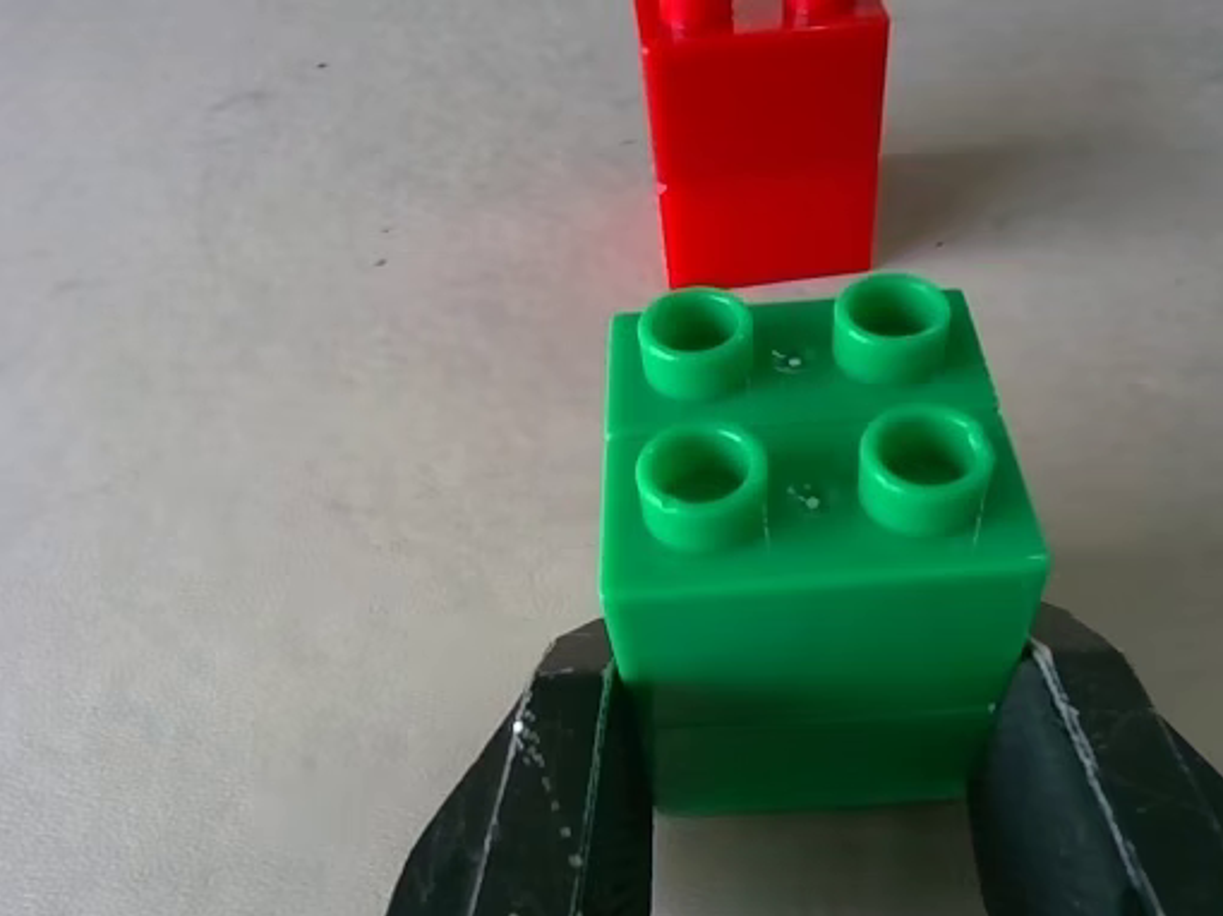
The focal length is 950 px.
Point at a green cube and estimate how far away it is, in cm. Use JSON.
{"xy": [823, 550], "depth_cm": 7.3}
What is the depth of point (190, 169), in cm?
17.3
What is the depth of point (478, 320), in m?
0.144
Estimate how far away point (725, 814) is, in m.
0.092
